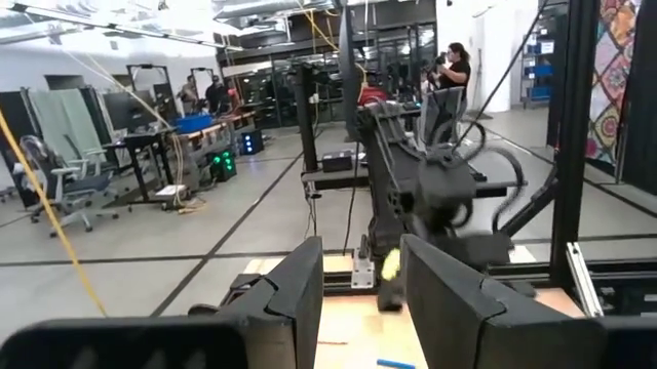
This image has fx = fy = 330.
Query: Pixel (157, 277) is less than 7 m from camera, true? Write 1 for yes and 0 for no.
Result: 1
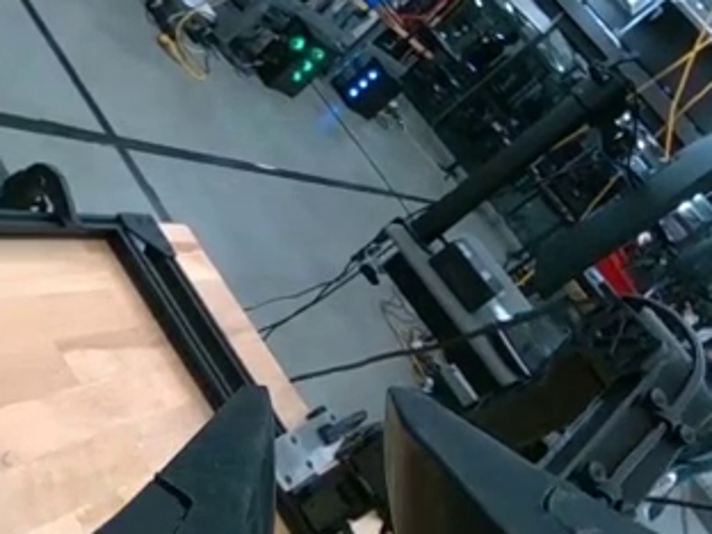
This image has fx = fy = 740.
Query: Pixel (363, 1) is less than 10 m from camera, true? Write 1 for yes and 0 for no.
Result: 1
